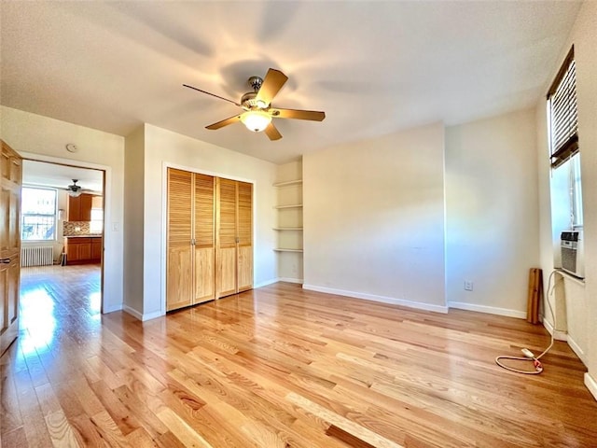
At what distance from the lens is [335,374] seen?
1903mm

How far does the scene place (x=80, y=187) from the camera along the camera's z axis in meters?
7.52

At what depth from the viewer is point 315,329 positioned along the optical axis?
2752 millimetres

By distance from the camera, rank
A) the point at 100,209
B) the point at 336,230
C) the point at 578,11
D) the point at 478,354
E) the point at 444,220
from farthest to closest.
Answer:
the point at 100,209
the point at 336,230
the point at 444,220
the point at 478,354
the point at 578,11

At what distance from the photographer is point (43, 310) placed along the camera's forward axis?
3471 millimetres

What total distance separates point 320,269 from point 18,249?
4.06 m

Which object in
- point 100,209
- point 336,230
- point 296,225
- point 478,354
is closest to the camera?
point 478,354

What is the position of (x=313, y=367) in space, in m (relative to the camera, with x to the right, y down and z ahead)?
(0.13, 1.20, 2.00)

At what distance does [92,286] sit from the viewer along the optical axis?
4.91 meters

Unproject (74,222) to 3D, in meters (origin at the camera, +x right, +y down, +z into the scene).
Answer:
(-7.68, -0.05, 8.17)

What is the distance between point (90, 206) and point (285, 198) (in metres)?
7.74

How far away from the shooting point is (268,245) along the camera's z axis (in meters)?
5.12

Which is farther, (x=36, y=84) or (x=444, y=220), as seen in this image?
(x=444, y=220)

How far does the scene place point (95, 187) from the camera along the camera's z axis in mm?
7816

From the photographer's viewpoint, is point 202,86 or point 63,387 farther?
point 202,86

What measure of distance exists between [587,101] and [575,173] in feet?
3.16

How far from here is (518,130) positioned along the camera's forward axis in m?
3.06

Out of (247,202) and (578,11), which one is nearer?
(578,11)

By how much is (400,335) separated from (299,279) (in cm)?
274

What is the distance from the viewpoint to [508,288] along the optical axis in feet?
10.2

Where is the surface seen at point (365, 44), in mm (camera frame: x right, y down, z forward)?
(519, -1397, 1858)

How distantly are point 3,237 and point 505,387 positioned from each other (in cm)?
447

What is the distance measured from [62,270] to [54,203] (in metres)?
2.71
